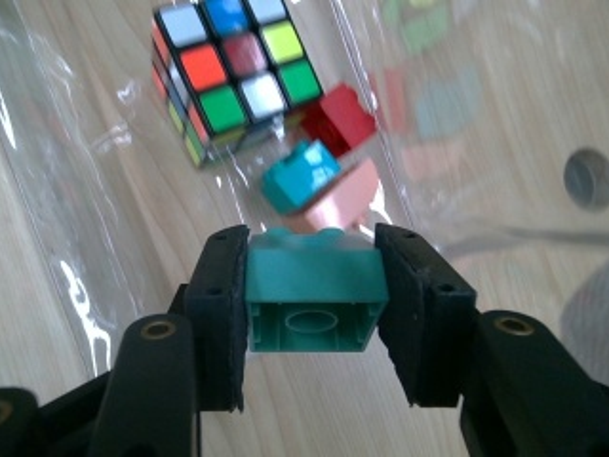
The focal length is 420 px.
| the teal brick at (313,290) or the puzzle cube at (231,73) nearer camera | The teal brick. |
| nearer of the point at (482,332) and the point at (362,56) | The point at (482,332). |
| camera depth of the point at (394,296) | 3.5 inches. |
